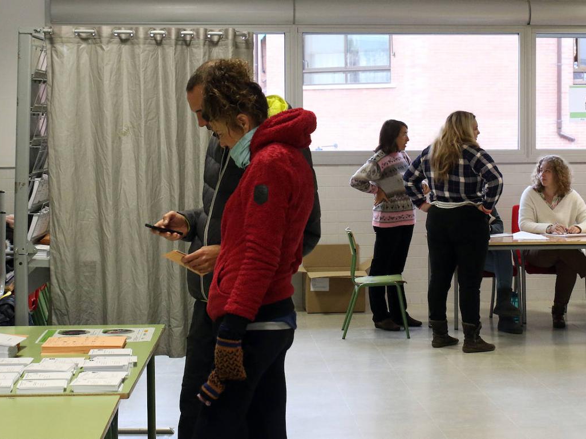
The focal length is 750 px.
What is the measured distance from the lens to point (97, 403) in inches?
79.8

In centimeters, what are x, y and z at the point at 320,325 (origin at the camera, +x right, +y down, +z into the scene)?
(21, 81, 575)

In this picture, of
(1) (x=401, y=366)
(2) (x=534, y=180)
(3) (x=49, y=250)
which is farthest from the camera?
(2) (x=534, y=180)

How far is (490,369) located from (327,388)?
41.4 inches

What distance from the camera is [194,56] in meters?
3.97

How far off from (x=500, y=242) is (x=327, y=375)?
152cm

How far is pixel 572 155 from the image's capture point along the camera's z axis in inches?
263

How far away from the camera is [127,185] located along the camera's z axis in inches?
156

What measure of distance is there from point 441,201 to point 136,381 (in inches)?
116

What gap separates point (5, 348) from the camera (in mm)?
2529

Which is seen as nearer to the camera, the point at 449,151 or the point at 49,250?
the point at 49,250

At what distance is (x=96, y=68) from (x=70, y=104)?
0.23m

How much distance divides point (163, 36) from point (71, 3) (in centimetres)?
249

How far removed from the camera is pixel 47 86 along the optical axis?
3.84 meters

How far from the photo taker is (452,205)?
4.70 meters

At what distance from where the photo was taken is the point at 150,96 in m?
3.96

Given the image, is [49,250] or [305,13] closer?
[49,250]

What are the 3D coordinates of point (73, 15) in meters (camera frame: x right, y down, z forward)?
(-1.75, -1.63, 6.05)

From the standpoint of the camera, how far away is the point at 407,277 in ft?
21.5

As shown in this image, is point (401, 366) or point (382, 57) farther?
point (382, 57)

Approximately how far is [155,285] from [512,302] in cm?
269

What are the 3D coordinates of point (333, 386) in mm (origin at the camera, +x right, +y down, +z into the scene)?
(226, 932, 4210)

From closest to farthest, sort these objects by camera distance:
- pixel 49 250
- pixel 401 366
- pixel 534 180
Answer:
pixel 49 250, pixel 401 366, pixel 534 180
